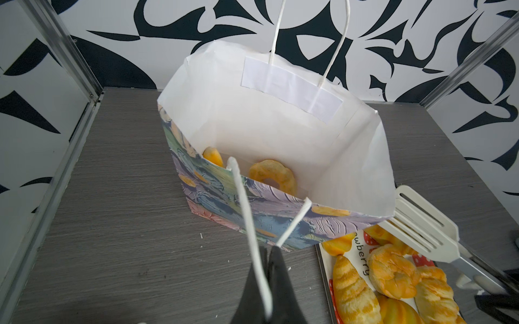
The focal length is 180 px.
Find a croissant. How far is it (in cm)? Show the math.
Position in the image: (355, 299)
Edge pixels: (334, 295), (369, 288)
Size in pixels = sqrt((369 - 334)^2 + (295 - 288)^2) = 36 px
Physical size ≈ 6.1 cm
Depth = focal length * physical size / size in pixels = 180 * 6.1 / 36 = 30.5 cm
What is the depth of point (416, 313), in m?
0.307
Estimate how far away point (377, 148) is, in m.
0.185
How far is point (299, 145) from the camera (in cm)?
29.1
